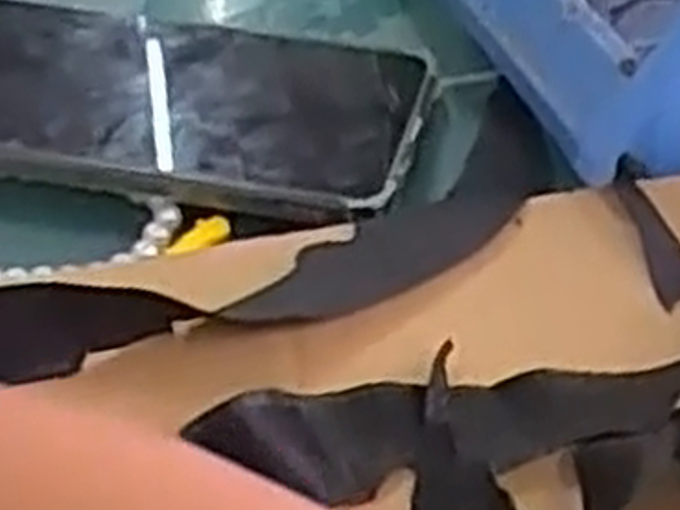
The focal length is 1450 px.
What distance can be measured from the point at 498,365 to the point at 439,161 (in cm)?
8.8

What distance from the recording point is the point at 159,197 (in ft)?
1.344

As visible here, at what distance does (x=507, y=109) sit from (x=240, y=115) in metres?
0.080

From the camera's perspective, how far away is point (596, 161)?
0.390 m

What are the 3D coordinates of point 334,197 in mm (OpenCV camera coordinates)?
(-1, -16, 400)

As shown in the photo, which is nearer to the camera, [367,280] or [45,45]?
[367,280]

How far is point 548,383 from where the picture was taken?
0.348 m

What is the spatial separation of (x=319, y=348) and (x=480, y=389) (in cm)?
4.2

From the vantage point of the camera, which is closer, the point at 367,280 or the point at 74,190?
the point at 367,280

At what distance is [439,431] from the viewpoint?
34.2 centimetres

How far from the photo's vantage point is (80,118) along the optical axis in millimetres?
422

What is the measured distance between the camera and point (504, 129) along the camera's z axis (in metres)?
0.431

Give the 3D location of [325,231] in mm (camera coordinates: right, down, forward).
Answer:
(-4, -6, 392)

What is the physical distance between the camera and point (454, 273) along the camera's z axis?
38.0cm

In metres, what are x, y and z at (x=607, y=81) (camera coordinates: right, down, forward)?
(0.072, -0.047, 0.388)

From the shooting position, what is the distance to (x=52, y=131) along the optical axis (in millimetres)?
421

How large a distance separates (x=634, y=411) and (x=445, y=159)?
0.120m

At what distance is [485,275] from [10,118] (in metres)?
0.150

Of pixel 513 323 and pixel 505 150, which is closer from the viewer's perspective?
pixel 513 323

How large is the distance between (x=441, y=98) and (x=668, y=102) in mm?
86

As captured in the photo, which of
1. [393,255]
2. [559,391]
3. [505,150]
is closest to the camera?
[559,391]

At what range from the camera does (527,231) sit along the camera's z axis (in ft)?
1.278

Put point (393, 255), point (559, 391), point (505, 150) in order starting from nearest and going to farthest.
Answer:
point (559, 391)
point (393, 255)
point (505, 150)
